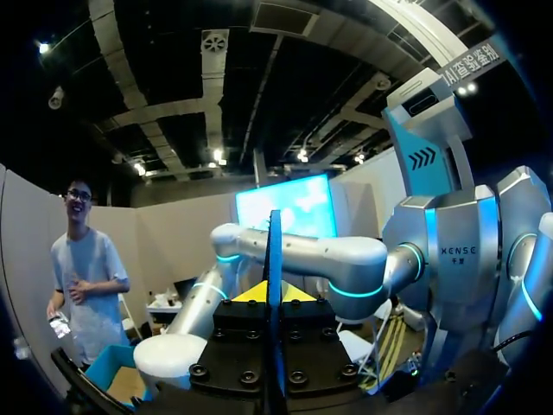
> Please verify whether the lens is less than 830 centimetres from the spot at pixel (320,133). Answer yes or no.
yes
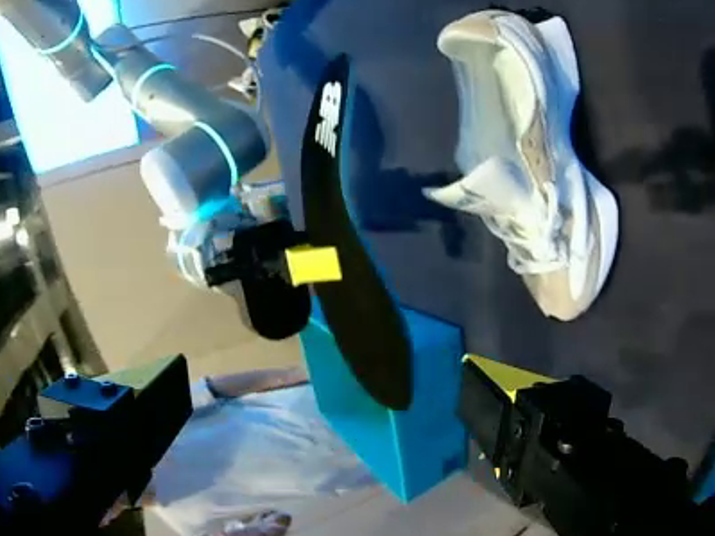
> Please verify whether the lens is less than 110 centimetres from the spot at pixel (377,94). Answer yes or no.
yes
